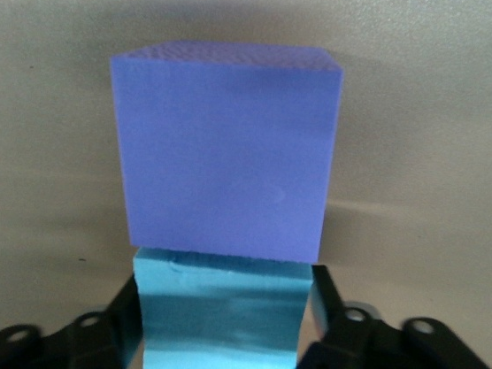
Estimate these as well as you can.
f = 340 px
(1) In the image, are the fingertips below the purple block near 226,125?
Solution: Yes.
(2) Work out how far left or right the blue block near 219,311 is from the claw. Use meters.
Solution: Left by 0.003 m.
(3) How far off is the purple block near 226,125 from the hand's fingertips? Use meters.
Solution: About 0.100 m.
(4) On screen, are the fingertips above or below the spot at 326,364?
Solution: Above.
